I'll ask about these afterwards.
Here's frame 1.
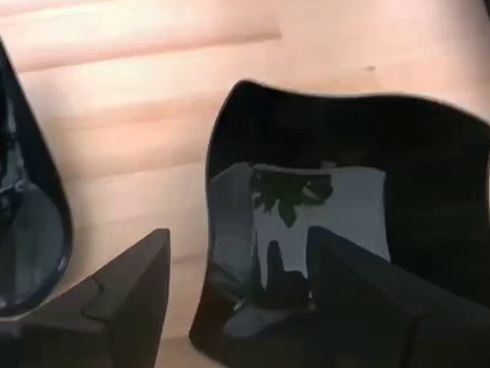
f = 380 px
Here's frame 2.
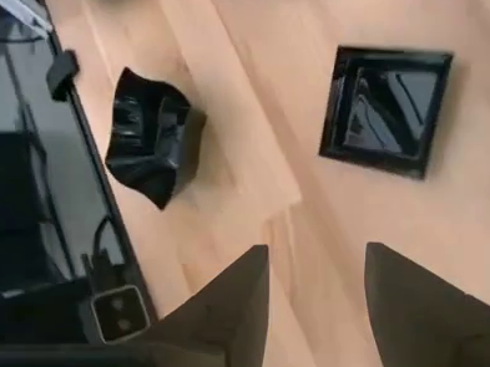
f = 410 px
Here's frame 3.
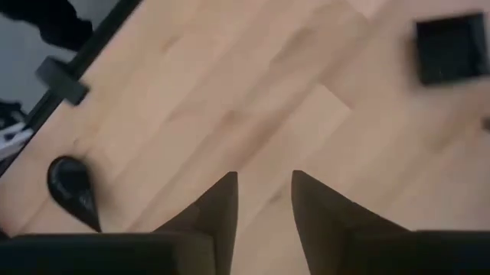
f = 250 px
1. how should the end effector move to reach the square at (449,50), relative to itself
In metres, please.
right by 0.185, then up by 0.053, then forward by 0.153
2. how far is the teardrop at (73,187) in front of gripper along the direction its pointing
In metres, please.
0.128
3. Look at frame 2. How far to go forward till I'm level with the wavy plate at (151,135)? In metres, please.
0.202
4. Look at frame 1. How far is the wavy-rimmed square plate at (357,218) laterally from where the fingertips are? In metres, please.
right by 0.045
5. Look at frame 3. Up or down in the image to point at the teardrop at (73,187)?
down
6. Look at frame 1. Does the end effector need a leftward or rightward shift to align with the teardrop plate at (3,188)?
left
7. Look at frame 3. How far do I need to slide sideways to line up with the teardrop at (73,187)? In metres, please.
left by 0.188
